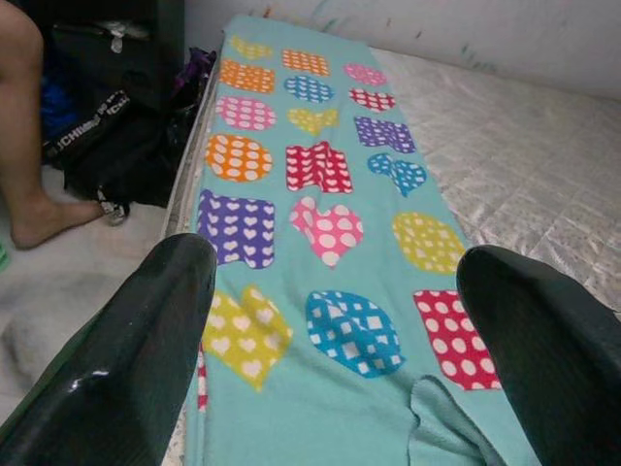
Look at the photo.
Input: Okay, the spot at (420, 153) versus the spot at (80, 161): which one's closer to the camera?
Output: Should be the spot at (420, 153).
Input: What's the z-distance of the spot at (569, 320) from the camera?
Output: Looks like 2.5 inches.
Input: If I'm looking through this camera, how far away is the spot at (552, 175)?
Output: The depth is 37.7 inches.
